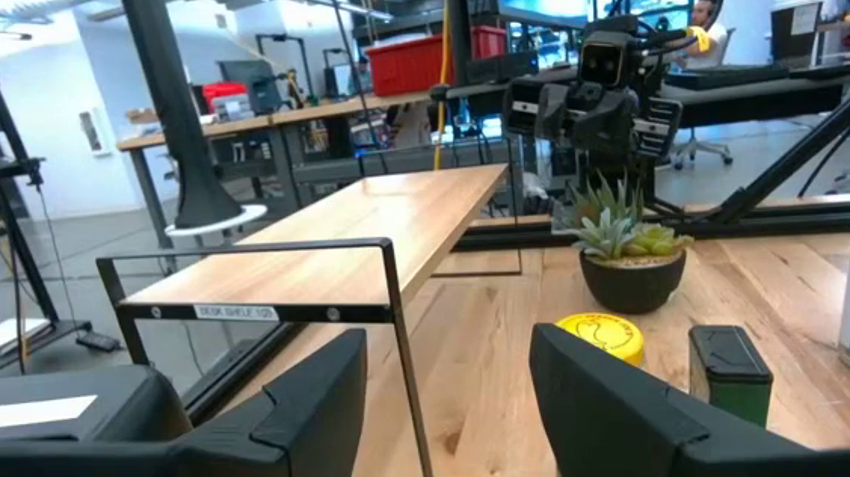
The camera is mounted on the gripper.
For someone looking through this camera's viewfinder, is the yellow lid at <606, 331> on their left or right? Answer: right
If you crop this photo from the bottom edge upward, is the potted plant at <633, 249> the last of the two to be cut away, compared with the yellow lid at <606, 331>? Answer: yes
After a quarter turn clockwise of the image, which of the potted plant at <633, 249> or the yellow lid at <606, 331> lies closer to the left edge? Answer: the yellow lid
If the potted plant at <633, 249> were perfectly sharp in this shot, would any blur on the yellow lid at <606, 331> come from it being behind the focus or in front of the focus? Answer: in front of the focus
